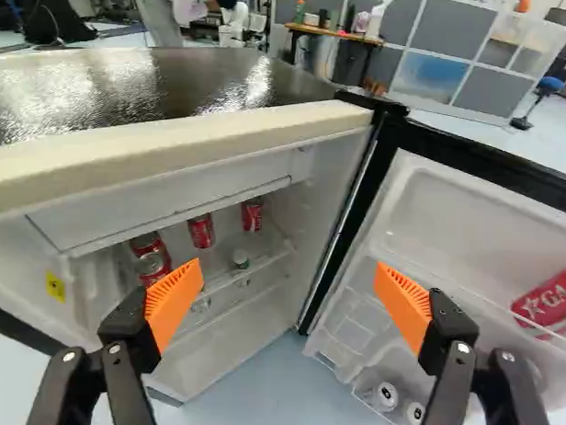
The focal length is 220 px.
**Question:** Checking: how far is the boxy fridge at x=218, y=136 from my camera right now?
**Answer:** 0.190 m

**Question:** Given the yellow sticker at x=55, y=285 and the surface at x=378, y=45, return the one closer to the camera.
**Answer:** the yellow sticker at x=55, y=285

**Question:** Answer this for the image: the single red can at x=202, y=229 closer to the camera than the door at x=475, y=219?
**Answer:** no

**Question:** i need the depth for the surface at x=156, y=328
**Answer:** 0.118 m

